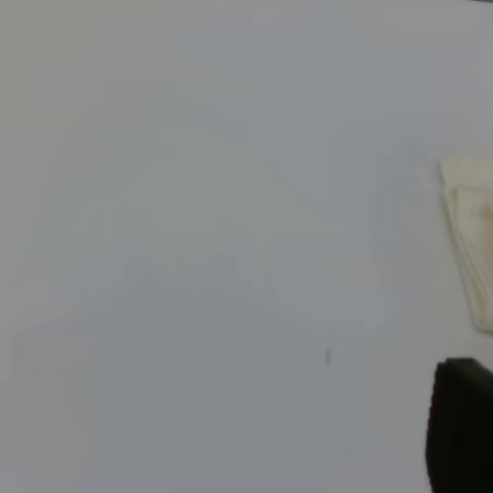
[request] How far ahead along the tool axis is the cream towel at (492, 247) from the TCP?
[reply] 29.5 cm
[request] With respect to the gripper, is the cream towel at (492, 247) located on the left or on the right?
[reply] right
